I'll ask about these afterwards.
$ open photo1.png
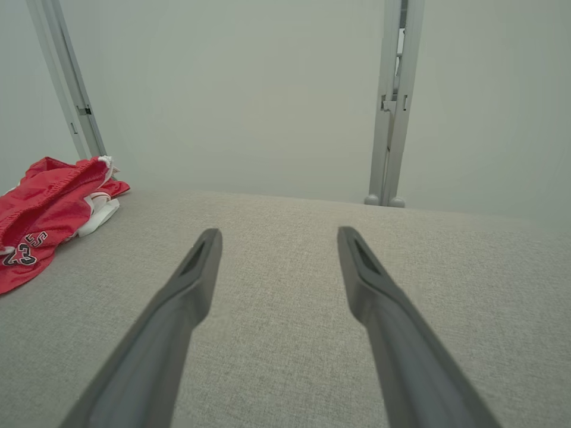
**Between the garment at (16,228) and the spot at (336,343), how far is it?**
0.409 m

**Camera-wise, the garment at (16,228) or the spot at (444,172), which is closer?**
The garment at (16,228)

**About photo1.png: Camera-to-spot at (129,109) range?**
0.966 m

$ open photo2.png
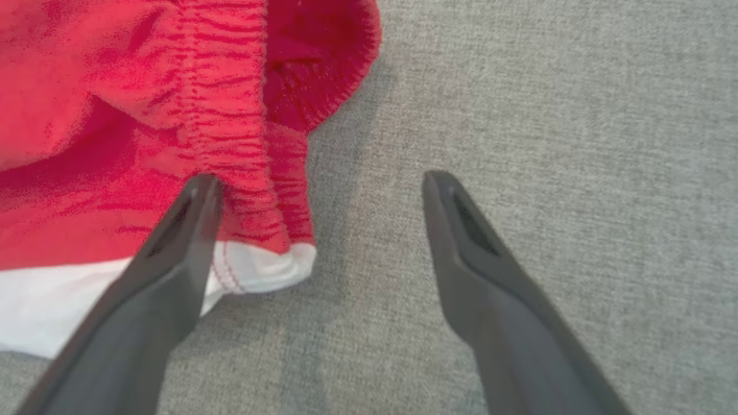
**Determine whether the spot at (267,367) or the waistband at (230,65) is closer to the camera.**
The waistband at (230,65)

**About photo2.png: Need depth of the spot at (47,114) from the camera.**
0.110 m

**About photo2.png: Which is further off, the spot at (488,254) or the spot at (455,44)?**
The spot at (455,44)

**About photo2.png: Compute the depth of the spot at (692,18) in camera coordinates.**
0.161 m

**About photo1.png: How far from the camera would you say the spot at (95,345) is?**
0.262 m

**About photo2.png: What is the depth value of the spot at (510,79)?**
0.163 m

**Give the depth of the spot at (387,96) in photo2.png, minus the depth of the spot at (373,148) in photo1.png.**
-0.622 m

